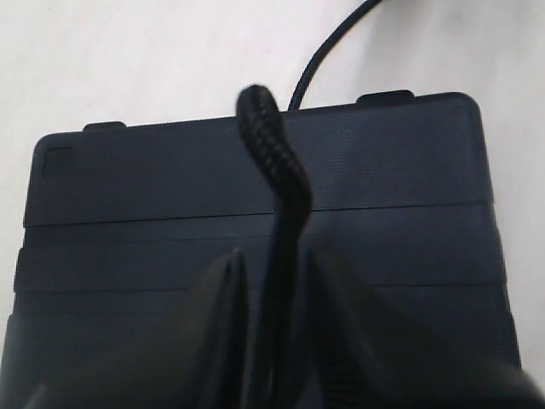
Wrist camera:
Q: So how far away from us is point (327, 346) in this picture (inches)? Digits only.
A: 3.7
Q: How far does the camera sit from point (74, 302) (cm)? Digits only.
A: 23.7
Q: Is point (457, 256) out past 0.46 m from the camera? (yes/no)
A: no
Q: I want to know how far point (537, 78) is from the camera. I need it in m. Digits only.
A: 0.274
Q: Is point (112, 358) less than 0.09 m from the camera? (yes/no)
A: yes
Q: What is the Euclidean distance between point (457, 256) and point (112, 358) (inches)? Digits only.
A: 7.1
